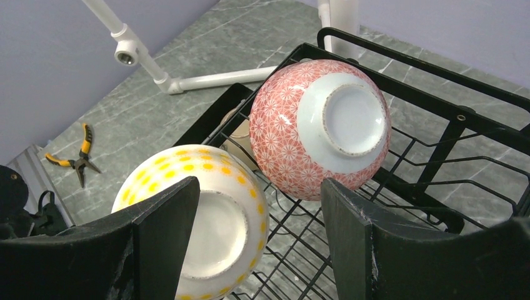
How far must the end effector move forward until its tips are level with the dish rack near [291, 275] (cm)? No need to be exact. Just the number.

3

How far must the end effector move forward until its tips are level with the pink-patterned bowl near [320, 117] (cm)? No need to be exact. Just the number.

4

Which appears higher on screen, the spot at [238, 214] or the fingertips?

the fingertips

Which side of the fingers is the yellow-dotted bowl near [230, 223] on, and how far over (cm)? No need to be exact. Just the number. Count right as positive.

-2

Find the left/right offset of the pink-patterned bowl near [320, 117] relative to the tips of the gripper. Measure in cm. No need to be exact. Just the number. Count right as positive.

4

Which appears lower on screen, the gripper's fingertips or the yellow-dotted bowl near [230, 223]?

the yellow-dotted bowl near [230, 223]

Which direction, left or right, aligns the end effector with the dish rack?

right

